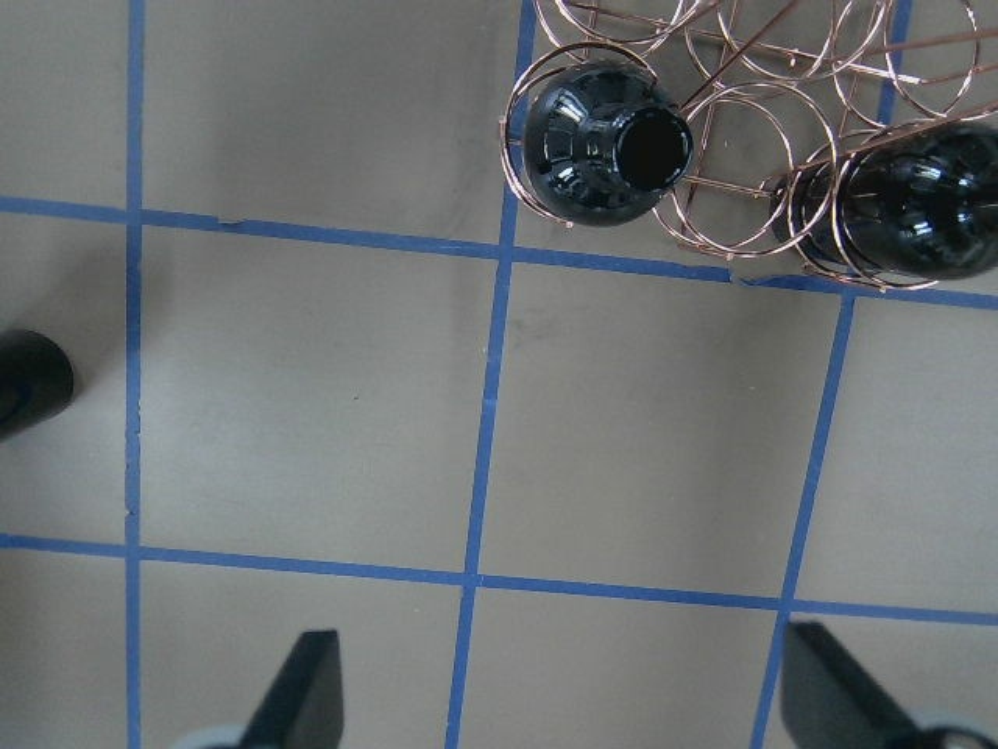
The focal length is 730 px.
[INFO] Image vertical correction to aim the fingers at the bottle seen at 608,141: up
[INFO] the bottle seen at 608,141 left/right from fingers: 2 cm to the right
